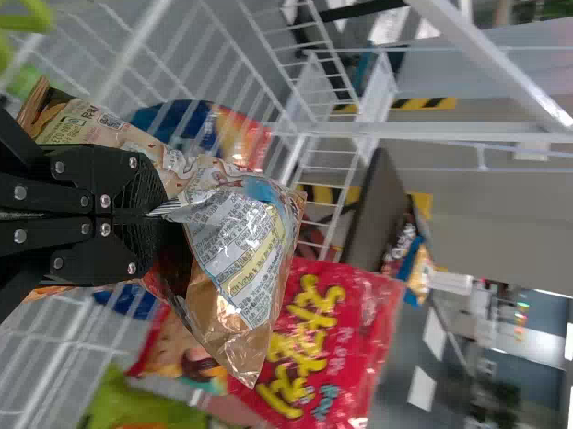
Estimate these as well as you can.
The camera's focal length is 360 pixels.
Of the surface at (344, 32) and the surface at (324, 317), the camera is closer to the surface at (324, 317).
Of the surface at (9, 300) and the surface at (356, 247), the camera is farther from the surface at (356, 247).
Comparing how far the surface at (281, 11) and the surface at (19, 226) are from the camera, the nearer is the surface at (19, 226).
